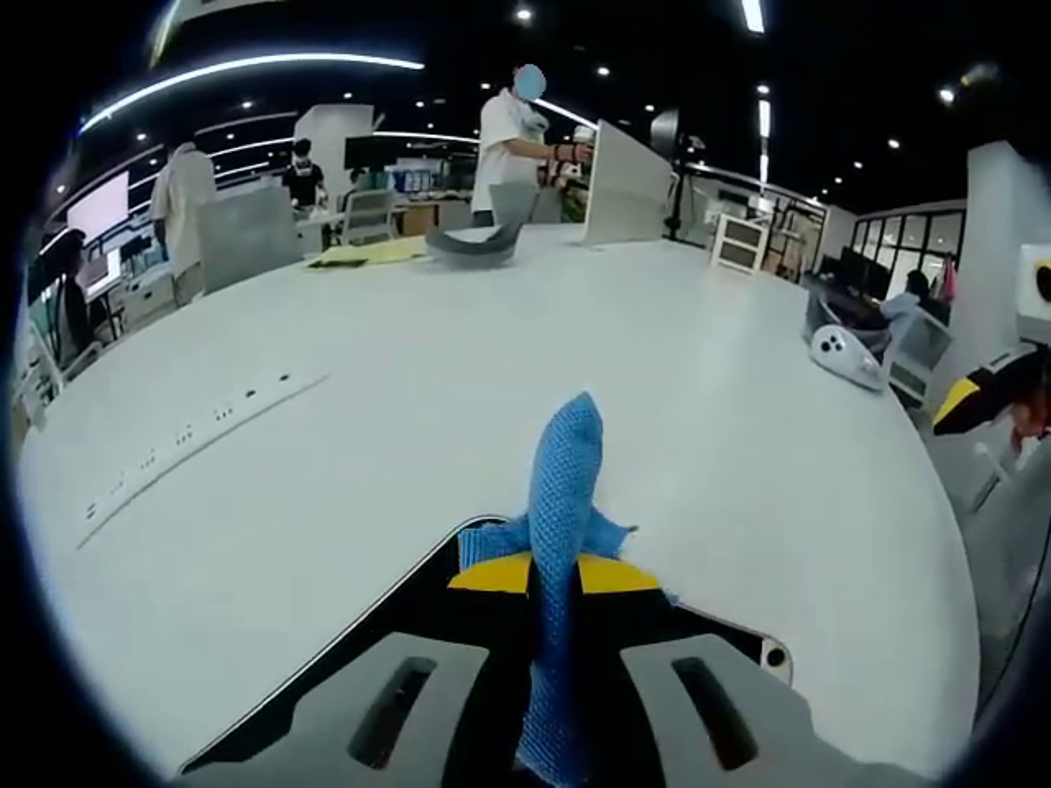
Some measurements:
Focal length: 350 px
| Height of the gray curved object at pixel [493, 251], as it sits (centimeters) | 6 |
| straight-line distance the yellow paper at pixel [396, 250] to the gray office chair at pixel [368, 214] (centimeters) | 227 |
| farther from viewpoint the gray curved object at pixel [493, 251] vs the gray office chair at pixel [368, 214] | gray office chair |
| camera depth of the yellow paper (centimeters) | 64 |
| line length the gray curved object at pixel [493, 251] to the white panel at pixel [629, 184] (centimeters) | 68 |
